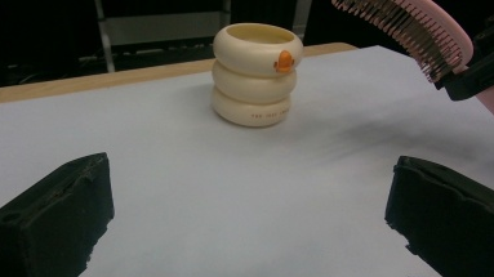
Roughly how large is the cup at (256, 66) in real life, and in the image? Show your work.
Physical span ~ 13.0 cm
Opposite edges: (253, 127), (259, 24)
Apparent span = sqrt((259 - 253)**2 + (127 - 24)**2) = 103 px
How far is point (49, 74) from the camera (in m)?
1.640
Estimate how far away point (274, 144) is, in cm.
31.9
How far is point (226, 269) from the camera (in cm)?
19.9
